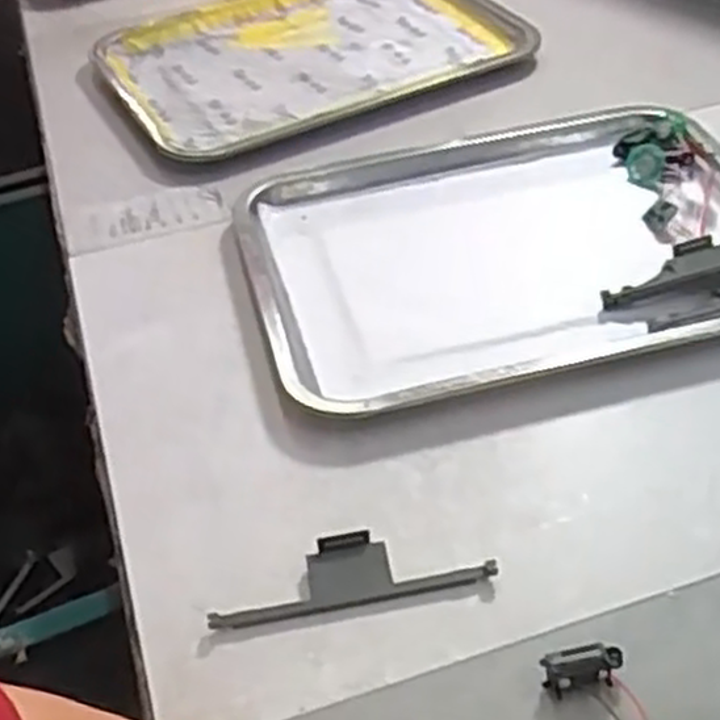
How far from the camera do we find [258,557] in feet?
1.596

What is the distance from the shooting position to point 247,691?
43.7 cm

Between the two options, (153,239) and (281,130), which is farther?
(281,130)

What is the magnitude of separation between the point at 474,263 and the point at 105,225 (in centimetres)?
27.5

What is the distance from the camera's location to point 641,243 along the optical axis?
0.659m

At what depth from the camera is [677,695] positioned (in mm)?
411

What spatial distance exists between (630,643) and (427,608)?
94 millimetres

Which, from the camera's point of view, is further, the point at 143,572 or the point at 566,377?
the point at 566,377

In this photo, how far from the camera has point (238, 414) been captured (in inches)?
22.48

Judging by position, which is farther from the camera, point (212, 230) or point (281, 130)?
point (281, 130)

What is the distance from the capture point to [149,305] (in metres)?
0.654

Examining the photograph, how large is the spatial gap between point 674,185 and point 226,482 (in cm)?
39.6

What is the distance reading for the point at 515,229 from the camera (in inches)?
26.99

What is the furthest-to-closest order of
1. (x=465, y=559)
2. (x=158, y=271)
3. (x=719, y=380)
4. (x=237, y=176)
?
(x=237, y=176), (x=158, y=271), (x=719, y=380), (x=465, y=559)

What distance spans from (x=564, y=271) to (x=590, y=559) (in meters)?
0.223

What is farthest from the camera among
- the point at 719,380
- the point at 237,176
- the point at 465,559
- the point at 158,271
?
the point at 237,176

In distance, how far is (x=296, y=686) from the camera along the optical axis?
43.8cm

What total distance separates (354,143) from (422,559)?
413 millimetres

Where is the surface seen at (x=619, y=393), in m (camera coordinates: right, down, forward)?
(0.150, 0.020, 0.563)

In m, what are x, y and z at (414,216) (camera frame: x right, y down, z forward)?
(0.040, -0.103, 0.712)

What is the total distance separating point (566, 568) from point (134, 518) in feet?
0.747

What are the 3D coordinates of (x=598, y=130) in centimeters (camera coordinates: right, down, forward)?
(18.2, -17.3, 75.1)

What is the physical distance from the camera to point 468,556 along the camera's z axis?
1.562 ft
